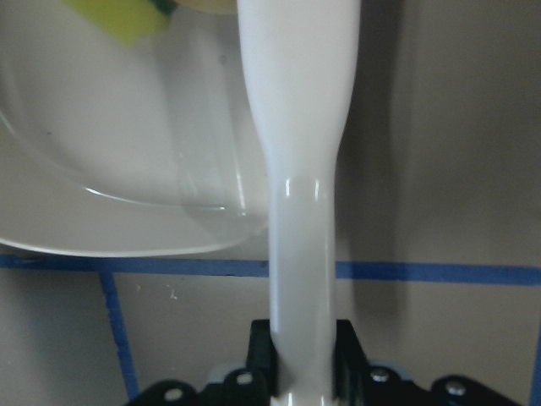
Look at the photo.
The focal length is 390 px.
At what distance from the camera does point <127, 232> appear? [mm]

The camera is 211 mm from point <127, 232>.

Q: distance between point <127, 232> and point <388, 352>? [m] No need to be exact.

Around 0.16 m.

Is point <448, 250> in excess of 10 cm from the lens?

Yes

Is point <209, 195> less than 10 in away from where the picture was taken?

Yes

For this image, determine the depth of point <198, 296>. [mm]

It's roughly 228 mm from the lens.

